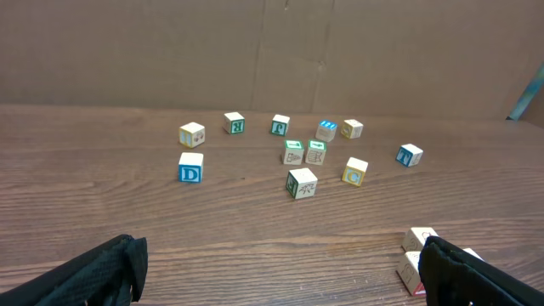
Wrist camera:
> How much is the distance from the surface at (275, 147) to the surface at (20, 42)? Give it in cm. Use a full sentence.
The straight-line distance between the surface at (275, 147) and the surface at (20, 42) is 48.5 cm.
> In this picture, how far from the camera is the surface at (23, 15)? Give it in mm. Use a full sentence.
The surface at (23, 15) lies at roughly 465 mm from the camera.
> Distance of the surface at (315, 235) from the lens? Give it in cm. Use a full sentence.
The surface at (315, 235) has a depth from the camera of 33.0 cm.
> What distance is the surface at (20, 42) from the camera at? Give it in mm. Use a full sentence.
Looking through the camera, the surface at (20, 42) is about 481 mm away.
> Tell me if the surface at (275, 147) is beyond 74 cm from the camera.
No
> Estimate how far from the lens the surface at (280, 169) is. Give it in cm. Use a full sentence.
Relative to the camera, the surface at (280, 169) sits at a depth of 44.4 cm.
